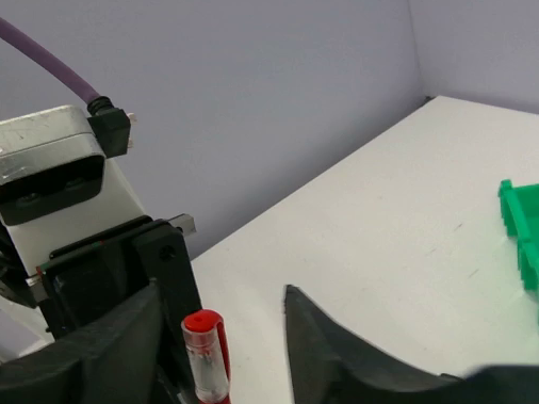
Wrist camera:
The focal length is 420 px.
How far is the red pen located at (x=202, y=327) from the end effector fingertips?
The gap is 34mm.
